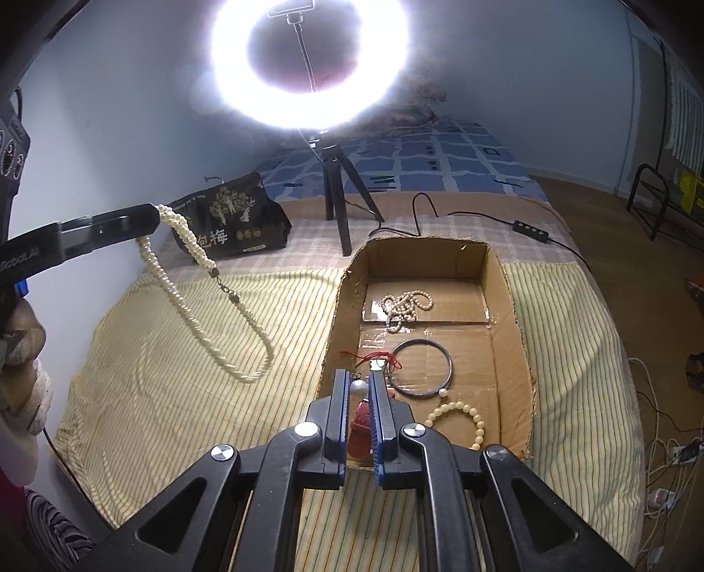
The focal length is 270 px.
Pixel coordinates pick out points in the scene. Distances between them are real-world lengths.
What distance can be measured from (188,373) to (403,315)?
30.4 cm

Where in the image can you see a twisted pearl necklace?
[183, 309]

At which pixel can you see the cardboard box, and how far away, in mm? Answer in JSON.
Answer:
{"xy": [507, 308], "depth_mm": 247}

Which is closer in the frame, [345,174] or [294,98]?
[294,98]

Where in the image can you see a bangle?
(423, 369)

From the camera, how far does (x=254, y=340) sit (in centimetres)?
34.5

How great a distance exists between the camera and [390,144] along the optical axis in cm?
88.8

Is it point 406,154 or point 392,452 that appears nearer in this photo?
point 392,452

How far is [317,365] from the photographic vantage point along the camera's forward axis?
303 millimetres

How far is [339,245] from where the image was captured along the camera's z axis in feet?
1.503

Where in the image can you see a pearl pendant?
(358, 386)

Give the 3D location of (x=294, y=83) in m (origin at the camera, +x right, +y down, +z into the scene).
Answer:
(-0.085, -0.313, 0.280)

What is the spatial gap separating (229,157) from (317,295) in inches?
32.22

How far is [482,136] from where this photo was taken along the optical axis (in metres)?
0.919

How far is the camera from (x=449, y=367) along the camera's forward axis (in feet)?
0.887

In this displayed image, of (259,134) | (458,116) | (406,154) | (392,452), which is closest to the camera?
(392,452)

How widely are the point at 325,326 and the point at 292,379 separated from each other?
3.16 inches

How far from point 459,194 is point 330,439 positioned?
579mm

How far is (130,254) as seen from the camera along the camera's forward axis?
1.662ft

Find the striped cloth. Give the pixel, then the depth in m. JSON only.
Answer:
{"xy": [175, 374], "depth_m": 0.323}

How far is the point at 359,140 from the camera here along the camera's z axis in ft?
3.190

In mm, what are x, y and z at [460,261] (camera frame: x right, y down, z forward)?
(138, -58, 331)
